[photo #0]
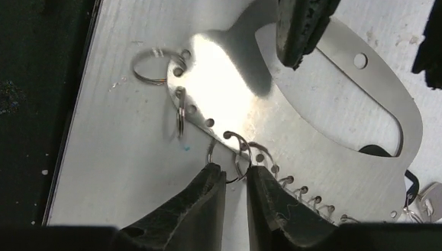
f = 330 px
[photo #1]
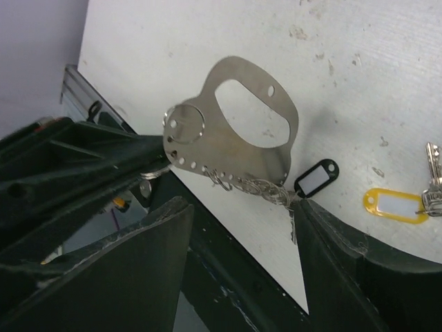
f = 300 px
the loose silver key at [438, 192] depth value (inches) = 8.0
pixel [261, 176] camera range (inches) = 8.1
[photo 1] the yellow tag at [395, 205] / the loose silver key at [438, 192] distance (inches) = 1.2
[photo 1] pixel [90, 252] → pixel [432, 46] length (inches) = 9.6
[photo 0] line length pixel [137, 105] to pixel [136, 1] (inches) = 1.8
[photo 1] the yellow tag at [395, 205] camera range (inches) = 8.8
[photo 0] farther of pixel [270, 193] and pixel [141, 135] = pixel [141, 135]
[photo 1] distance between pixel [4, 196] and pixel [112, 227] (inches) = 16.8
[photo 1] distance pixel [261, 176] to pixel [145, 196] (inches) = 11.7
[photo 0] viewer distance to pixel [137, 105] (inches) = 6.0
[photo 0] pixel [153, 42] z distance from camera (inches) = 5.9
